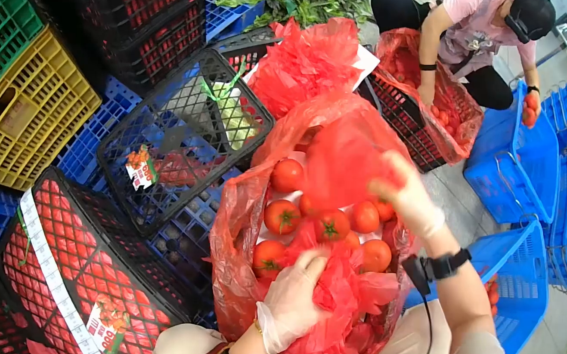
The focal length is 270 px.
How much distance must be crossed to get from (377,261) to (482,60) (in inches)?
42.88

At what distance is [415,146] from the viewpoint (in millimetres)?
973

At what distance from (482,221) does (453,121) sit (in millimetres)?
527

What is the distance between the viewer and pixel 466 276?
297 mm

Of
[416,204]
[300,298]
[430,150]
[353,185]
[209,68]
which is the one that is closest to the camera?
[300,298]

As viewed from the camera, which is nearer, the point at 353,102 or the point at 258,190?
the point at 353,102

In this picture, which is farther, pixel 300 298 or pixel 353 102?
pixel 353 102

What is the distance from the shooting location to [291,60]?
2.479 feet

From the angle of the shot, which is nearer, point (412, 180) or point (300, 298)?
point (300, 298)

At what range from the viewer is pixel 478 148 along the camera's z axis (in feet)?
3.315

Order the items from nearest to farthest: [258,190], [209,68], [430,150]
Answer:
[258,190] < [209,68] < [430,150]

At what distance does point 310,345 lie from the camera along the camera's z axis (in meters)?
0.264

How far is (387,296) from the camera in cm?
29.8

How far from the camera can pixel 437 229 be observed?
0.328 metres

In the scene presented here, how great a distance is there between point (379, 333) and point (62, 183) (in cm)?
75.6

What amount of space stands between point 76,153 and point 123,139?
0.216 metres

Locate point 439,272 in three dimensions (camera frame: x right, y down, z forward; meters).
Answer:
(0.237, 0.139, 0.329)

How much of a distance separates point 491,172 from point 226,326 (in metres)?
1.164

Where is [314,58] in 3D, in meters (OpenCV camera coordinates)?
(0.098, -0.374, 0.772)

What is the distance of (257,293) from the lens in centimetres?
39.6

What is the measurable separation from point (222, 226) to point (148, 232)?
0.395 meters

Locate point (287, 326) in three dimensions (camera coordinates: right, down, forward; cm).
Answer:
(0.5, 17.3, 27.2)

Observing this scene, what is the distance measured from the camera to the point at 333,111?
15.55 inches
